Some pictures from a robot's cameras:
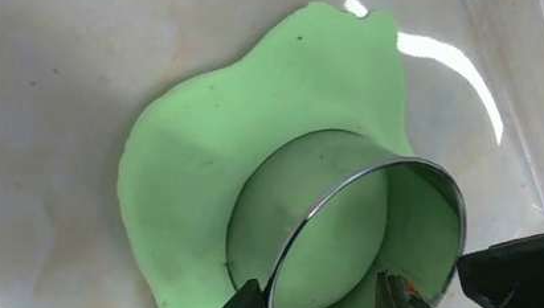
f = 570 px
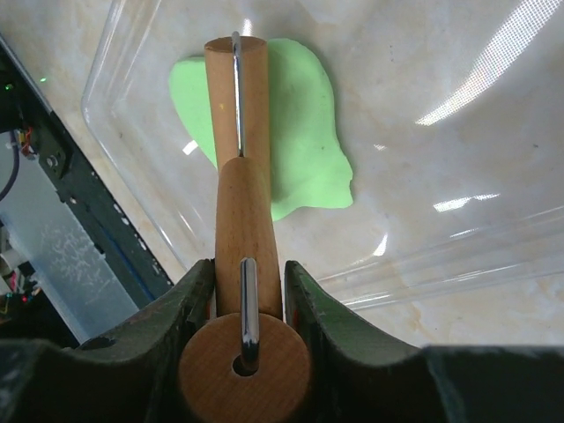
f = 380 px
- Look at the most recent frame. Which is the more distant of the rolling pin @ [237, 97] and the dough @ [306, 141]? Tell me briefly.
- The more distant is the dough.
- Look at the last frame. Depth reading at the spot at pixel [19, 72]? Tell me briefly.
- About 41.0 centimetres from the camera.
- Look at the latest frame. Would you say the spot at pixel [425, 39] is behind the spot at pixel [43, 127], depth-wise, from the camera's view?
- no
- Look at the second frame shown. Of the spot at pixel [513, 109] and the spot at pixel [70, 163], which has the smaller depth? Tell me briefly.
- Pretty sure it's the spot at pixel [513, 109].
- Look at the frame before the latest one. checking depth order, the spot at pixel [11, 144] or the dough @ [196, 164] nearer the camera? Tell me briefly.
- The spot at pixel [11, 144] is in front.
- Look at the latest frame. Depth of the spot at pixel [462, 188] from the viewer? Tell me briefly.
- The depth is 17.9 centimetres.
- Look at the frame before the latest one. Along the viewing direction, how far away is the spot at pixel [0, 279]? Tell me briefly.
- 14.6 centimetres, roughly.
